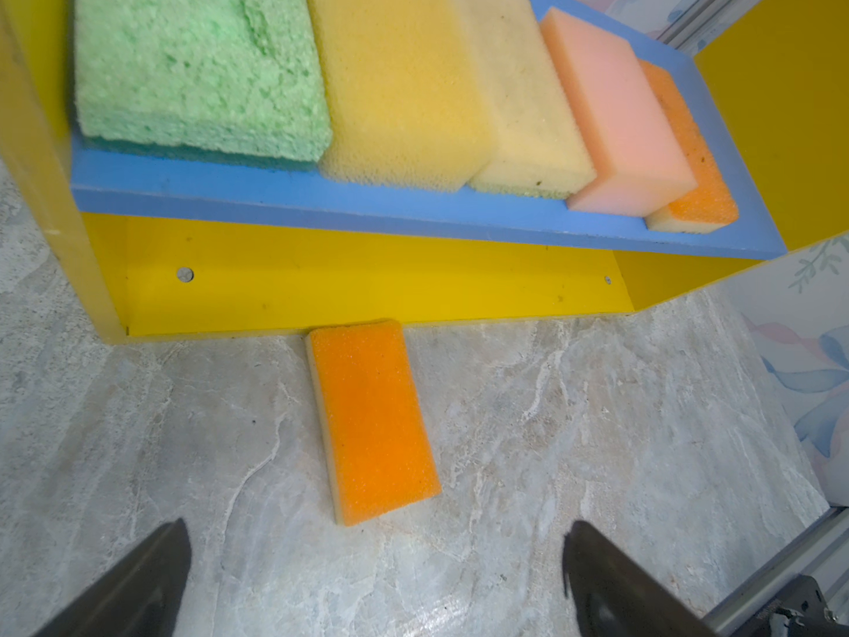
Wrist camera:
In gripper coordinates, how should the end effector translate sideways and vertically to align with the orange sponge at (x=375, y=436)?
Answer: right by 0.1 inches, down by 3.5 inches
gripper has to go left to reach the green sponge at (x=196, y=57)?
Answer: yep
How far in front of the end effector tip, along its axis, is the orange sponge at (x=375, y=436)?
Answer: 5.2 inches
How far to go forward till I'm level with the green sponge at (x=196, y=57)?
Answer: 3.0 inches
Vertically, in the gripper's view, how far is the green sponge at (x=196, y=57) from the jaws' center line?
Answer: up by 4.0 inches
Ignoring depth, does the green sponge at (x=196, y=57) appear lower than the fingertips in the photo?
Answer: nope
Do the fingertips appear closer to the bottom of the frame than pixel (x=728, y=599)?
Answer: nope
